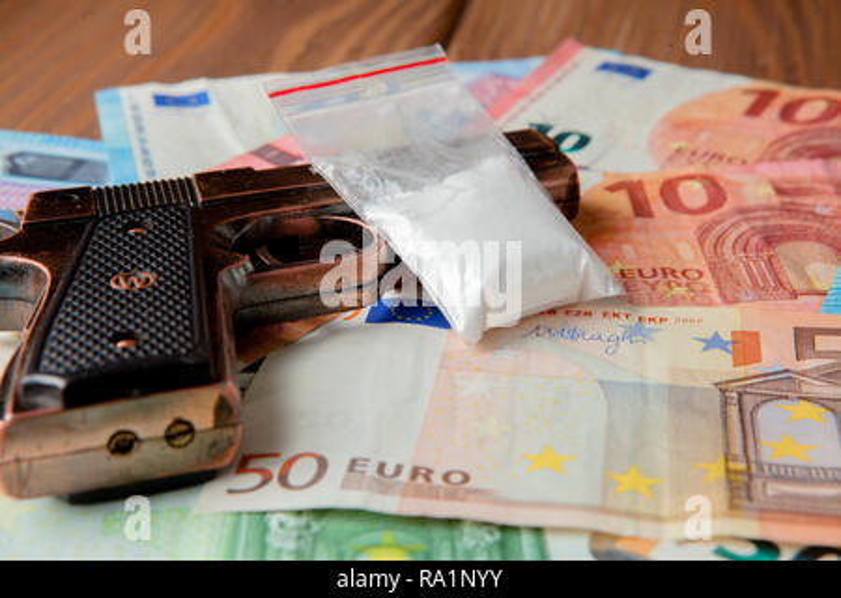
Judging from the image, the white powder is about 44 mm long.
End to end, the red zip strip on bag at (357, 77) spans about 33 mm.
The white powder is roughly 29 mm across.
